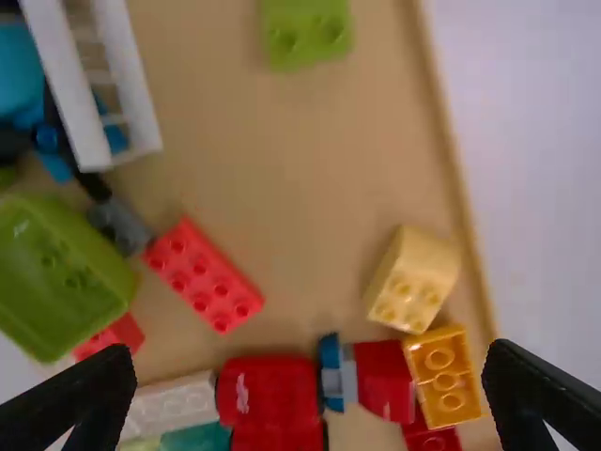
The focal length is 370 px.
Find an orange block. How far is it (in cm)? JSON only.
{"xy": [442, 375], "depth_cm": 20.1}
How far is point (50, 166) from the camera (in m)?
0.154
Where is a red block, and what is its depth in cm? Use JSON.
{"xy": [204, 274], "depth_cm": 19.3}
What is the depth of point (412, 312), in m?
0.184
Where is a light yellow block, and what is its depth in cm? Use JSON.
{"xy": [412, 280], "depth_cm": 17.6}
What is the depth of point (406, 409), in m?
0.195
